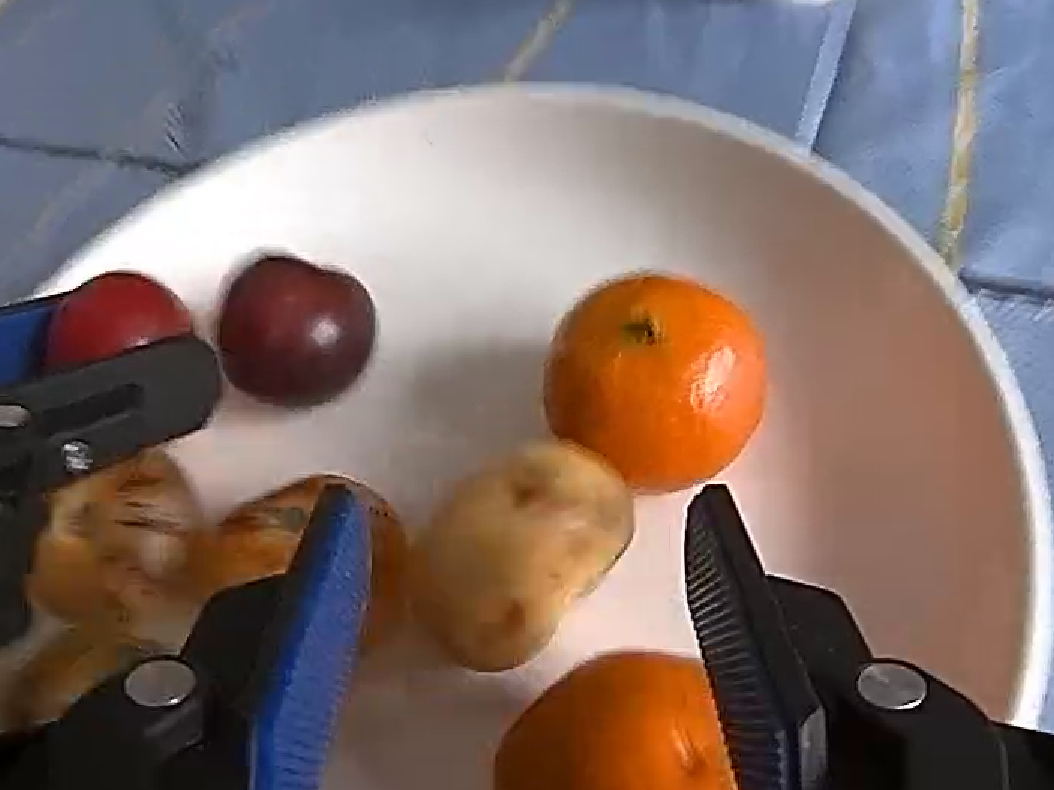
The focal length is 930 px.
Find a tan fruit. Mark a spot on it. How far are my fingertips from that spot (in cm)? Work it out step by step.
Where the fingertips would meet: at (538, 532), depth ≈ 12.9 cm
Tan fruit: at (521, 552), depth ≈ 14.9 cm
Ahead = object depth − fingertip depth = 14.9 − 12.9 = 2.0 cm
Right of the fingertips ≈ -0.3 cm
Down from the fingertips ≈ 0.9 cm
Total distance = √(ahead² + right² + down²) = √(2.0² + (-0.3)² + 0.9²) = 2.2 cm
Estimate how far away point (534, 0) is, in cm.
36.0
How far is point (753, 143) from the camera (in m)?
0.217
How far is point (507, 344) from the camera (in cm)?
22.9
